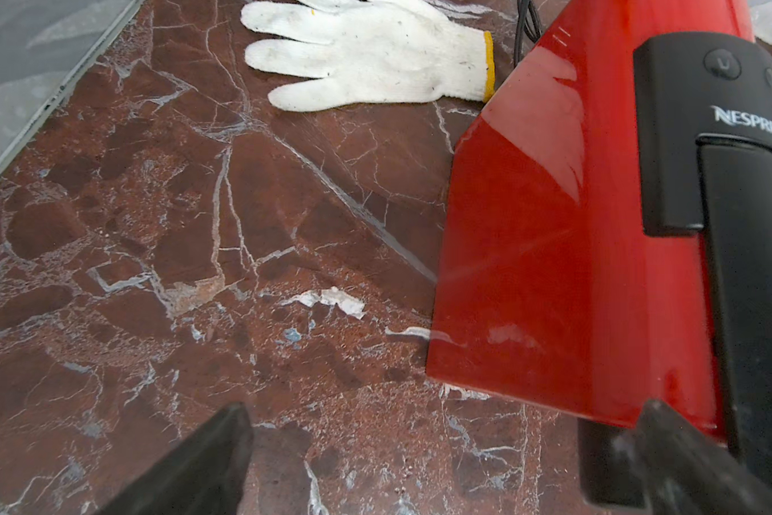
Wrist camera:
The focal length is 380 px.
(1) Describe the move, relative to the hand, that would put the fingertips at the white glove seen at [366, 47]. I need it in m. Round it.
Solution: 0.06 left, 0.05 up and 0.28 forward
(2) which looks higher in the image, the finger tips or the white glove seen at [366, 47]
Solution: the white glove seen at [366, 47]
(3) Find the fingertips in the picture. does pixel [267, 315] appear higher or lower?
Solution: higher
